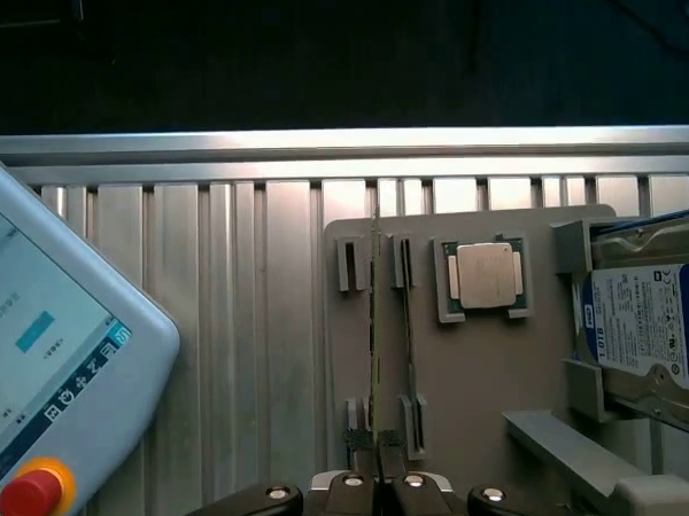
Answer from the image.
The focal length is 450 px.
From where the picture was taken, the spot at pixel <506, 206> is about 32.3cm away.
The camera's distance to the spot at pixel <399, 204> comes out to 32.5cm.
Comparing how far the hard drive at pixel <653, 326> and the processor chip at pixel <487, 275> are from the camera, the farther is the processor chip.
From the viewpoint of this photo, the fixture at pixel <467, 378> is 30.4cm away.
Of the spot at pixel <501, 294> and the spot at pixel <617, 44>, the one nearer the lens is the spot at pixel <501, 294>.
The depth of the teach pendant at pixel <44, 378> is 28.0cm.
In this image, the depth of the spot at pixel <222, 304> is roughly 32.0cm.
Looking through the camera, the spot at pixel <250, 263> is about 32.2cm away.
